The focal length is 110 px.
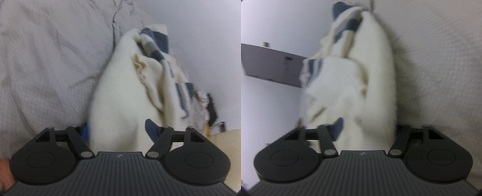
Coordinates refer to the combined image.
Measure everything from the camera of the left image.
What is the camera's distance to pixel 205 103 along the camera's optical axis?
1045mm

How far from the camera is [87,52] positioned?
20.8cm

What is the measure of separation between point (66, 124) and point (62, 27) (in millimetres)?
191

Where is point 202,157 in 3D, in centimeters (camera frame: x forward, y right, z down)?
(4.7, 5.1, 3.8)

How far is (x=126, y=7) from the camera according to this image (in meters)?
0.39

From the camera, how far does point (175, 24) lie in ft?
2.99

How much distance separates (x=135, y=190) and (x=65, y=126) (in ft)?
0.43

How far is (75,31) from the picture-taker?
20.1 centimetres

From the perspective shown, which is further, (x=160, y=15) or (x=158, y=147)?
(x=160, y=15)

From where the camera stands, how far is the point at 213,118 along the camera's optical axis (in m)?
1.08

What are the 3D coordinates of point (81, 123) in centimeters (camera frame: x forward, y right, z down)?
(15.7, -5.6, 4.3)

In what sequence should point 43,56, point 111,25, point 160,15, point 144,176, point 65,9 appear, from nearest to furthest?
point 144,176
point 43,56
point 65,9
point 111,25
point 160,15

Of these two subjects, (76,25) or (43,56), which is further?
(76,25)

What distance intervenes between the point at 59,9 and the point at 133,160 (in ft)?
1.03

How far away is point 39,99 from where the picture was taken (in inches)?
4.88

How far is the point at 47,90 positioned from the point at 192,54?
1289 mm

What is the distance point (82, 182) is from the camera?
3.8 centimetres
